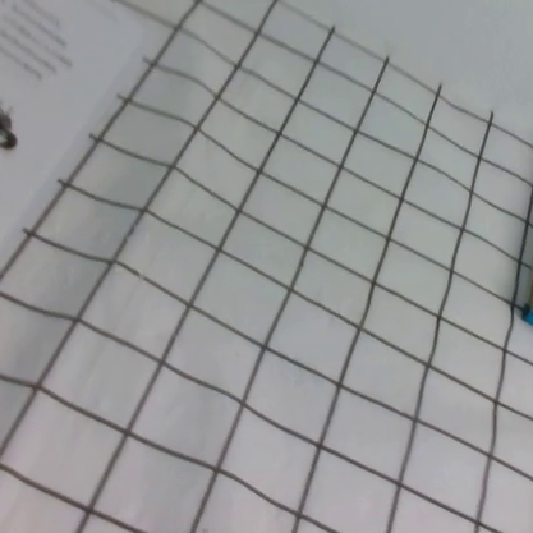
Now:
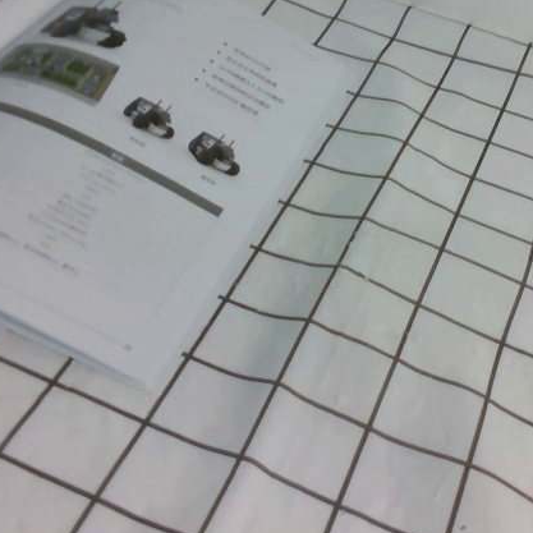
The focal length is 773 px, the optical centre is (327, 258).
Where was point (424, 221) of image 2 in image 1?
[206, 217]
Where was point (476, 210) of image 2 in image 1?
[258, 207]
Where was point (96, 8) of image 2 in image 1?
out of view
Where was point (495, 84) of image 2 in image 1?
[293, 71]
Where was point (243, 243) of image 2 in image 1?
[14, 227]
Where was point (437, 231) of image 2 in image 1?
[217, 229]
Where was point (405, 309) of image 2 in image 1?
[176, 311]
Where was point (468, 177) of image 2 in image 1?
[255, 170]
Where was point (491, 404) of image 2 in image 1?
[246, 409]
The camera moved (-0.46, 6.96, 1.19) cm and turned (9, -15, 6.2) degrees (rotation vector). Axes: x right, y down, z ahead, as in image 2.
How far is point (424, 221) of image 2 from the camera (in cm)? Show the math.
Match in image 1: (206, 217)
Lens distortion: small
Corrected for the turn = (206, 217) rotated by (-9, 15, -6.2) degrees = (413, 341)
Disparity in y = 341 - 221 = 120 px
Pixels from centre = 341 - 258 = 83 px
Depth = (focal length · move down - pixels from centre · move ahead) / disparity = (773 · 6.96 - 83 · 1.19) / 120 = (5380.08 - 98.77) / 120 = 5281.31 / 120 = 44.0 cm
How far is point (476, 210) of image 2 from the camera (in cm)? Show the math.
Match in image 1: (258, 207)
Lens distortion: small
Corrected for the turn = (258, 207) rotated by (-9, 15, -6.2) degrees = (463, 326)
Disparity in y = 326 - 210 = 116 px
Pixels from centre = 326 - 258 = 68 px
Depth = (focal length · move down - pixels from centre · move ahead) / disparity = (773 · 6.96 - 68 · 1.19) / 116 = (5380.08 - 80.92) / 116 = 5299.16 / 116 = 45.7 cm
